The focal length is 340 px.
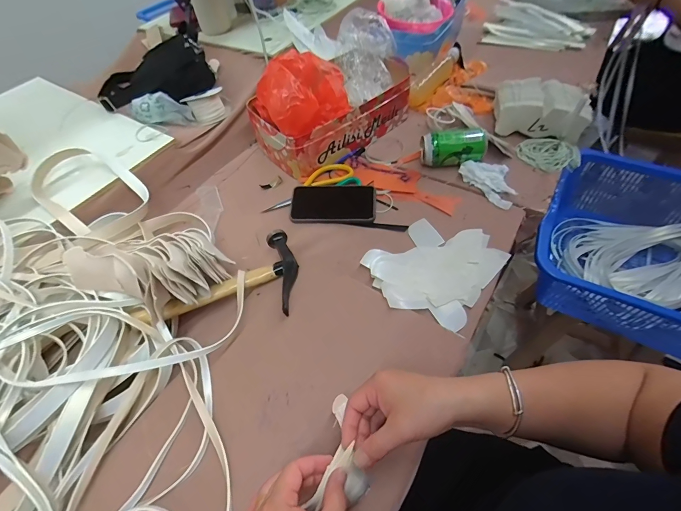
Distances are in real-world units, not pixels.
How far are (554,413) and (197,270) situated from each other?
43.5 centimetres

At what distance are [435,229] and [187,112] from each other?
1.870ft

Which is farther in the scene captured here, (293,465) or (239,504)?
(239,504)

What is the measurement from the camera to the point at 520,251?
1306mm

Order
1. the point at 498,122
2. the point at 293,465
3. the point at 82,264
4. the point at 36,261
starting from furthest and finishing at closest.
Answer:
1. the point at 498,122
2. the point at 36,261
3. the point at 82,264
4. the point at 293,465

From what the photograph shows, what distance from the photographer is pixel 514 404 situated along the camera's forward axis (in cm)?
31.4

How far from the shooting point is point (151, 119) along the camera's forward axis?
70.2 cm

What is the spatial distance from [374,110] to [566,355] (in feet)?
3.080

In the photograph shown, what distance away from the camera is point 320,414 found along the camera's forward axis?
1.356 feet

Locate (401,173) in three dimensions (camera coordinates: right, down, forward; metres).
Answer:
(0.119, -0.159, 0.662)

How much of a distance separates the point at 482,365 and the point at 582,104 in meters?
0.805

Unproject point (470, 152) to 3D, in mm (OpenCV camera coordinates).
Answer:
(238, -189, 629)

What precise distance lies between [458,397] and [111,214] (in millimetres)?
583

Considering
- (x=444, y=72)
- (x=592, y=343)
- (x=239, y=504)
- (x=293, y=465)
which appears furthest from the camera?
(x=592, y=343)

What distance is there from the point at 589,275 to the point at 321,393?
2.086 ft

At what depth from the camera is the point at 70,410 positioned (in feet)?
1.248

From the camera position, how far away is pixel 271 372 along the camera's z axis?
443 millimetres

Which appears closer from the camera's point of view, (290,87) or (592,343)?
(290,87)

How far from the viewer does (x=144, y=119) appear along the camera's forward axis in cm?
68.7

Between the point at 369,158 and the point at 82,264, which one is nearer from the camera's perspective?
the point at 82,264

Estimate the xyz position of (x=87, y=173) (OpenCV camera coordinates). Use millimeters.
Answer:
(-454, -146, 614)

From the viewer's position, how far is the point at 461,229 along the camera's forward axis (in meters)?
0.577

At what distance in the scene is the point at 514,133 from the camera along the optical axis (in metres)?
0.699
